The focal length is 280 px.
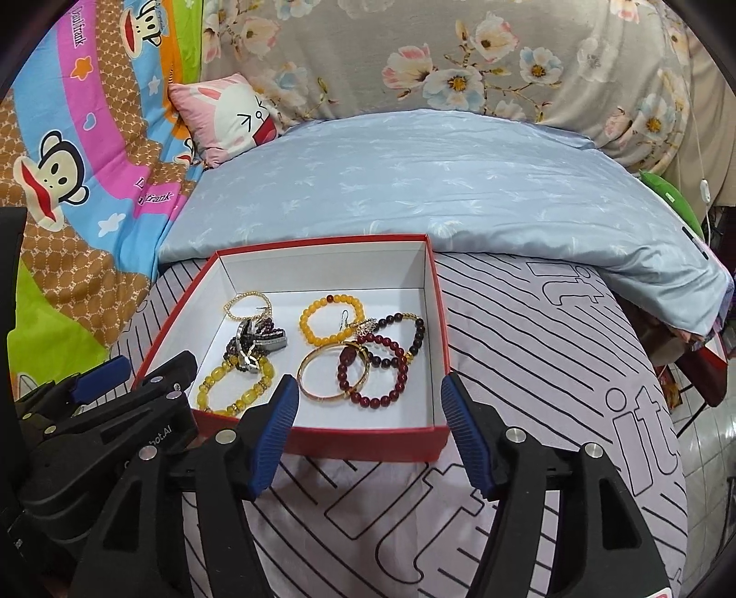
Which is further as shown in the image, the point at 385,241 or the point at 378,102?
the point at 378,102

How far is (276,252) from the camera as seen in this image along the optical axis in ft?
0.917

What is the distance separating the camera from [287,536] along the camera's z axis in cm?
14.3

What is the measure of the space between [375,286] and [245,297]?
6.07 inches

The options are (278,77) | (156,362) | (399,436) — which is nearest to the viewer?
(399,436)

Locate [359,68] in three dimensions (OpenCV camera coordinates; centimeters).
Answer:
(-3.5, -83.2, 72.6)

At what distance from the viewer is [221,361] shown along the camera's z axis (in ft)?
0.830

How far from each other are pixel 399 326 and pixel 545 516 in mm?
207

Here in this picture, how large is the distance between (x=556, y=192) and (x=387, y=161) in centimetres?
33.5

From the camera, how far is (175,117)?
22.82 inches

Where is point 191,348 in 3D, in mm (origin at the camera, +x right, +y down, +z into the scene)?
(-174, 38, 238)

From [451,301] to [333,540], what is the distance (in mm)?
237

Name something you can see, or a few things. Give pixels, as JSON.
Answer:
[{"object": "tiled floor", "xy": [709, 460]}]

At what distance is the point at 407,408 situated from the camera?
0.206 meters

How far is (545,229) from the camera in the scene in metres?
0.312

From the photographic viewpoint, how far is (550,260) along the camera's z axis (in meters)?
0.319

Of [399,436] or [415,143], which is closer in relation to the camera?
[399,436]

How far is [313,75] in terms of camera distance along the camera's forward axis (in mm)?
750
